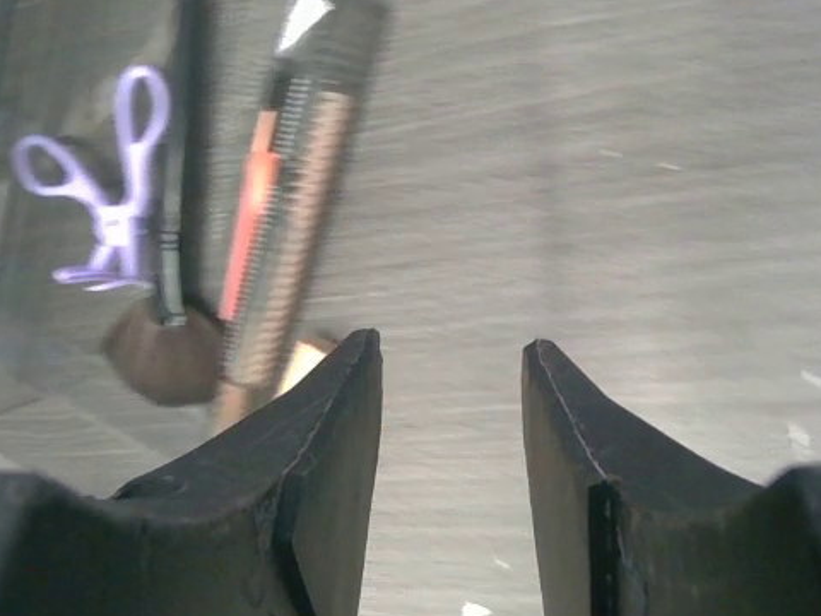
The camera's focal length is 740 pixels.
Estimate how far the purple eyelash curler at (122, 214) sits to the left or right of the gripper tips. Looks like 14.6 cm to the left.
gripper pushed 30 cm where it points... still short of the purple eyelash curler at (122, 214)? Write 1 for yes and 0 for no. 0
